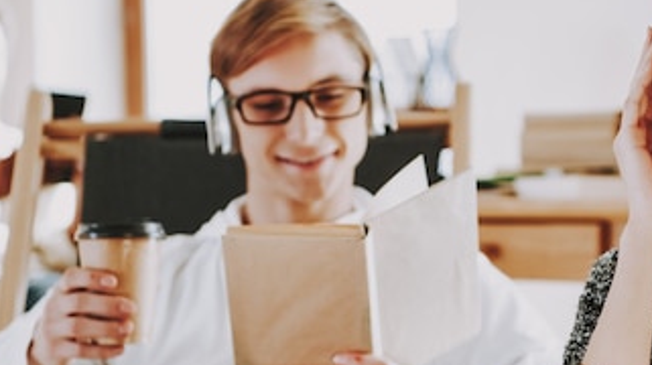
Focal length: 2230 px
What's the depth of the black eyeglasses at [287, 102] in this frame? 2.14m
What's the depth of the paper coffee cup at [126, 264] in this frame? 1.93m
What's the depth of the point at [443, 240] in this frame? 1.95m
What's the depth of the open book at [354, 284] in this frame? 1.87m
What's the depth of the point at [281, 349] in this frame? 1.90m
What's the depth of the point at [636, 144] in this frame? 1.77m
